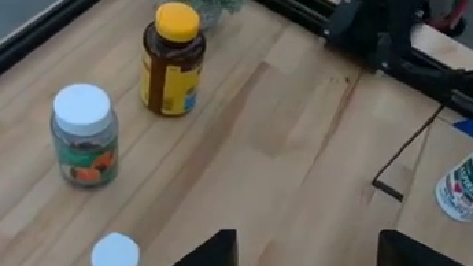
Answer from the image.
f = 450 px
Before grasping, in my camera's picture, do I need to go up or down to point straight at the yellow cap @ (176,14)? up
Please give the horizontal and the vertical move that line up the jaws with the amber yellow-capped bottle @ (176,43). left: 11.7 cm, then up: 2.6 cm
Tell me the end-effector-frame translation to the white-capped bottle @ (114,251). left: 14.8 cm, then down: 13.8 cm, then forward: 24.3 cm
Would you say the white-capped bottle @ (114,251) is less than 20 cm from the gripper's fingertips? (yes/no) no
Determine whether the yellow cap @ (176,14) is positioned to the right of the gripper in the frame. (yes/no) no
